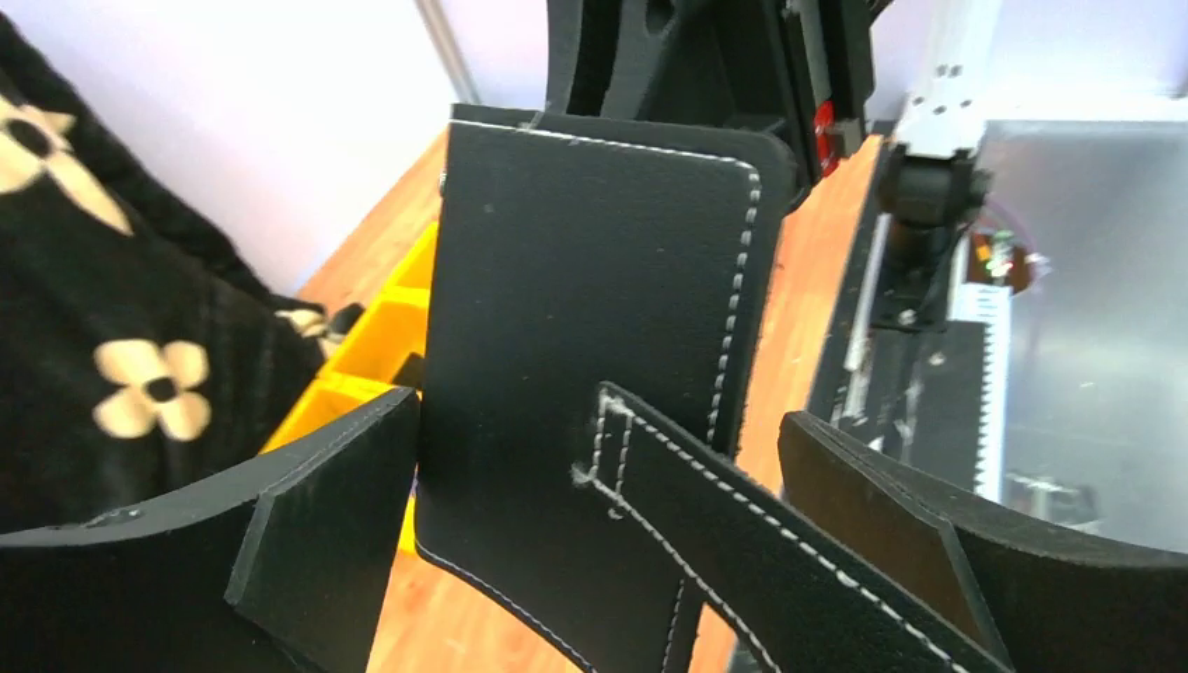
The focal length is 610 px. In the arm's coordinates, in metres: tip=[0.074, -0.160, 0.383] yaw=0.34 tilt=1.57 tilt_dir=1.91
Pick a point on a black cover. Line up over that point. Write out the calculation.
Black cover: pixel (612, 218)
Spot straight below the gripper: (601, 417)
Offset right in the image: about 0.017 m
Offset up in the image: about -0.003 m
Image right, in the arm's axes = (cos(yaw), sin(yaw)) = (cos(0.34), sin(0.34)) = (0.943, 0.333)
Image up, in the arm's axes = (-sin(yaw), cos(yaw)) = (-0.333, 0.943)
Move = offset right * image right + offset up * image up = 0.017 * (0.943, 0.333) + (-0.003) * (-0.333, 0.943) = (0.017, 0.003) m
Goal = tip + move = (0.074, -0.160) + (0.017, 0.003) = (0.091, -0.157) m
Distance to move = sqrt(0.017^2 + 0.003^2) = 0.017 m
Already lined up (within 0.02 m)? 0.017 < 0.02, so yes
